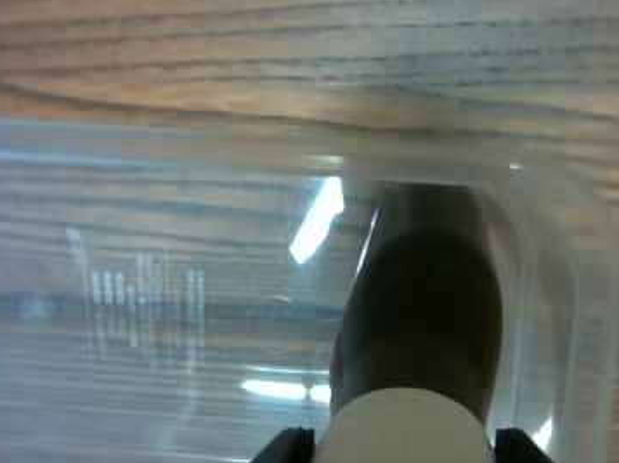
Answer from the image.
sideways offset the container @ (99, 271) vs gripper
10.2 centimeters to the left, more or less.
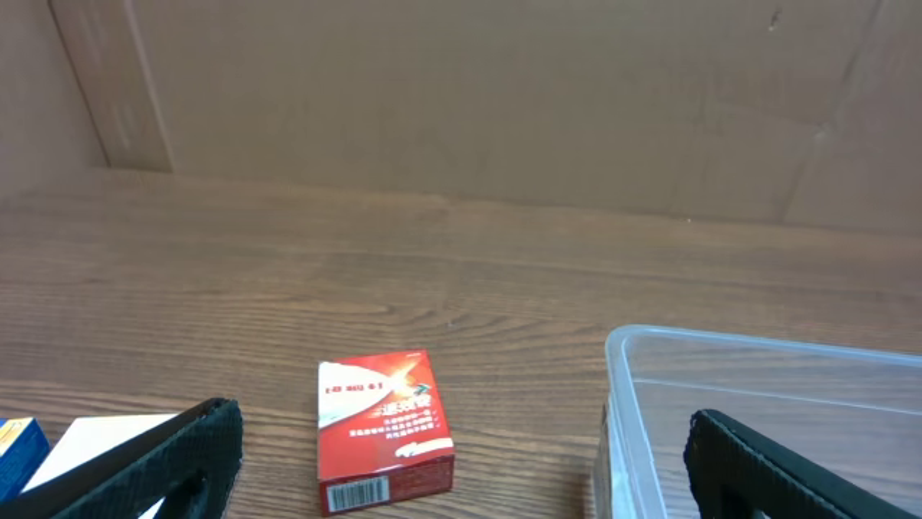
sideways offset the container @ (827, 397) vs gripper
19.3 centimeters to the right, more or less.
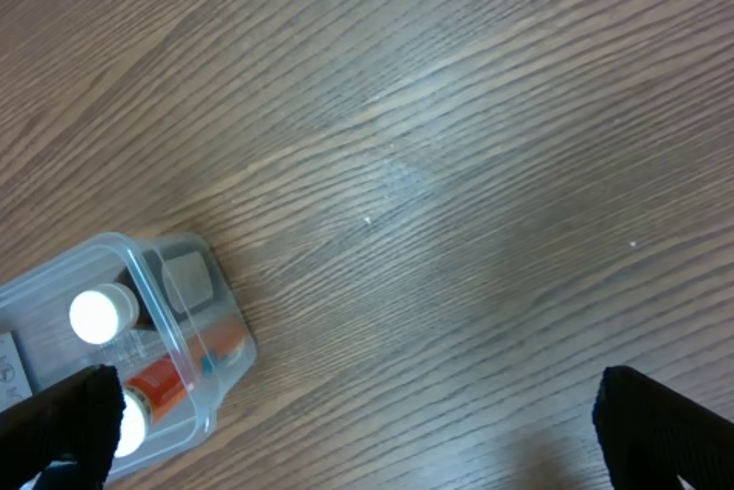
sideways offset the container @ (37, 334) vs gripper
26.9 centimeters to the left, more or less.
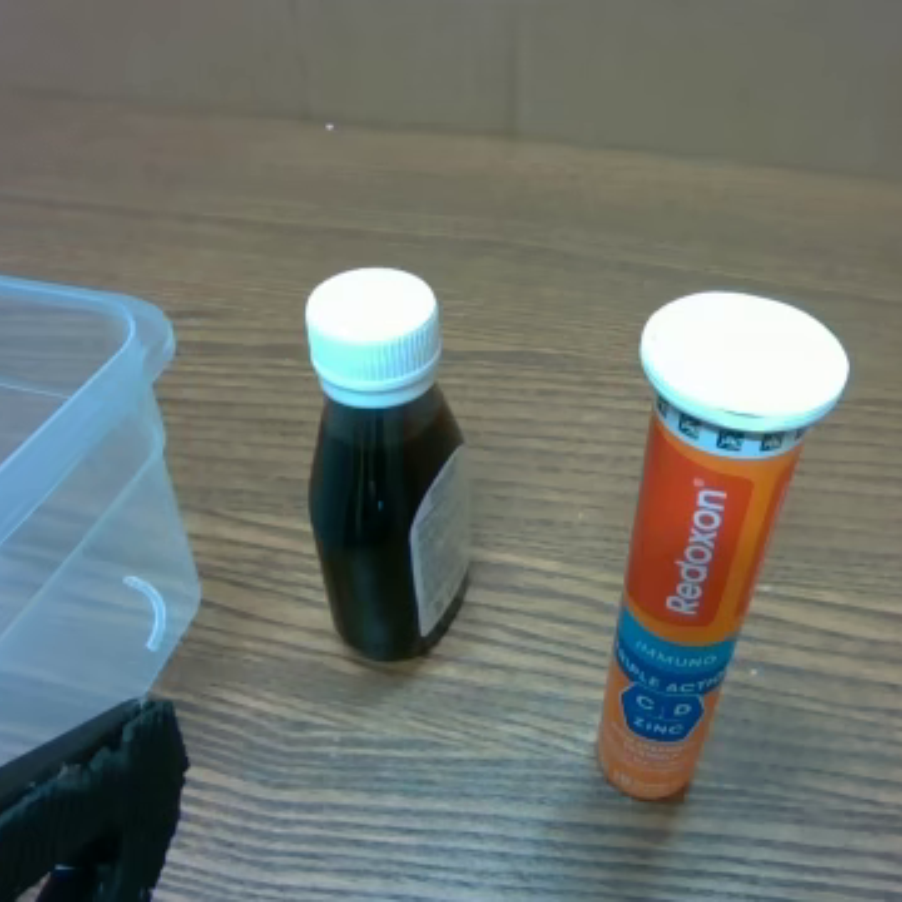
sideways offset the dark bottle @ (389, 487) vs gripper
4.2 centimeters to the left, more or less.
